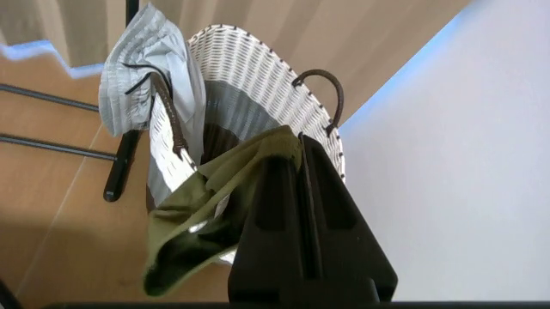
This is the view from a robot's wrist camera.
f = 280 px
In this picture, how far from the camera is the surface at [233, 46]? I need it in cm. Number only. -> 65.8
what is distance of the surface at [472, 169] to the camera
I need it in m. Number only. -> 0.608
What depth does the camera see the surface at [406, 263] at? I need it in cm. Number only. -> 69.7
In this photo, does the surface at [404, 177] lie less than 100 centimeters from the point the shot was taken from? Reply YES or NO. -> YES
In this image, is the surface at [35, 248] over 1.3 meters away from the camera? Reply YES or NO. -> NO
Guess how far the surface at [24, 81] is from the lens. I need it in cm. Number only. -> 75.5
